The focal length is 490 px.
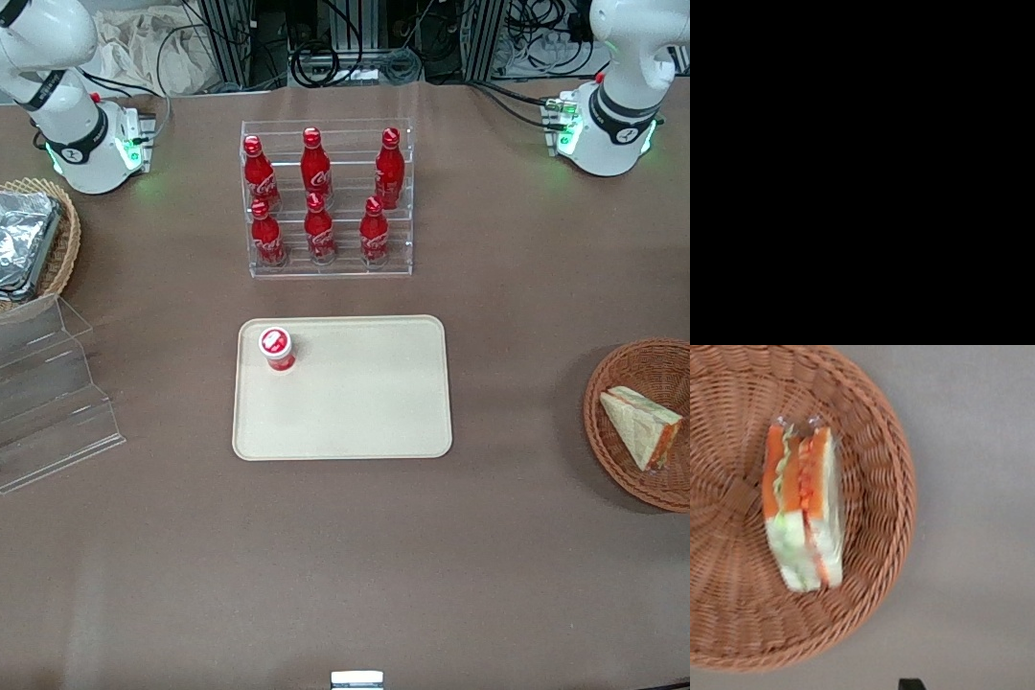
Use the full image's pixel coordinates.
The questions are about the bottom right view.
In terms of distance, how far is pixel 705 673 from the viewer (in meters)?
0.47

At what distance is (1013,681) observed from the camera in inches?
20.66

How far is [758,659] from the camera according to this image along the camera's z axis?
42.4cm

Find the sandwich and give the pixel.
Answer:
(802,507)

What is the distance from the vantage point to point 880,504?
0.43m

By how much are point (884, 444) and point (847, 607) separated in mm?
144

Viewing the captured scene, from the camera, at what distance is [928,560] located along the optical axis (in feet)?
1.57

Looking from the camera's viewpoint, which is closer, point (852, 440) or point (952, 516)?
point (852, 440)

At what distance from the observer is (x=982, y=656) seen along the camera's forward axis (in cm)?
51.3

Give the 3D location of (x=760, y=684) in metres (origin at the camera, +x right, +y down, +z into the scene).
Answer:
(-0.102, 0.166, 0.487)

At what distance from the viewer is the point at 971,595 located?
1.621 ft

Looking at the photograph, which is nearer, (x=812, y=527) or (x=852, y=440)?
(x=812, y=527)

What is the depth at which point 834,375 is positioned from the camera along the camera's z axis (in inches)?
14.65

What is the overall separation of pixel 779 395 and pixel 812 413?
3.1 cm

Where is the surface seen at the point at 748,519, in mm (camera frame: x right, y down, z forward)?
(-101, 2, 426)

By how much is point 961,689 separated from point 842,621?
0.18m

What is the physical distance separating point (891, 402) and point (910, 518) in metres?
0.11

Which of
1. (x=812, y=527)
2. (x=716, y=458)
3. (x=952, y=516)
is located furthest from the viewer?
(x=952, y=516)
